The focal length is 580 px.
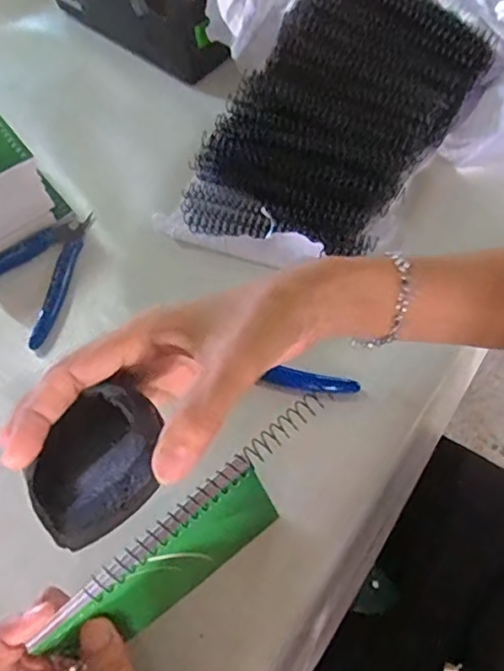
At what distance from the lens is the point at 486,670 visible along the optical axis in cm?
41.8

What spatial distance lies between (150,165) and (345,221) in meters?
0.180

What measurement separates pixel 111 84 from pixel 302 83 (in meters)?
0.190

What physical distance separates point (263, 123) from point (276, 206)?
7.2cm

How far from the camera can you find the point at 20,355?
1.431ft

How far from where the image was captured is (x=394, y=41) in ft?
1.534

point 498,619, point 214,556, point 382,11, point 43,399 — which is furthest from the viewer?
point 382,11

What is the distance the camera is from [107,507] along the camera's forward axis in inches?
10.05

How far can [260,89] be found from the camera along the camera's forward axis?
0.479 meters

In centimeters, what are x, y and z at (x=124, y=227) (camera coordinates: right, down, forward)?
(-10.5, -9.0, 48.1)

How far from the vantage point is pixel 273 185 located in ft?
1.515

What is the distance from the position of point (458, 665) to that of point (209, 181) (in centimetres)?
41.7

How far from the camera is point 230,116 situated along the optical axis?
0.488 m

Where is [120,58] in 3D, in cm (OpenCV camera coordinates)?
(-12.7, -26.9, 55.8)

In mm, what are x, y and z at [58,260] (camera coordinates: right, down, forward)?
(-153, -60, 466)

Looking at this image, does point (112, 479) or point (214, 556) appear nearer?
point (112, 479)

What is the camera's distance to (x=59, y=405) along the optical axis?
0.267 meters

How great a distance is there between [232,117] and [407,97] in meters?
0.145

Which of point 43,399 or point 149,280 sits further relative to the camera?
point 149,280

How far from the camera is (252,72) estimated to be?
0.486 meters

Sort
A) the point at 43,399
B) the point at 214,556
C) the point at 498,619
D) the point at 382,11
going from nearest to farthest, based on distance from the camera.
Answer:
the point at 43,399, the point at 214,556, the point at 498,619, the point at 382,11

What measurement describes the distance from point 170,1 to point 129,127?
111 mm

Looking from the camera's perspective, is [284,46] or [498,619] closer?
[498,619]
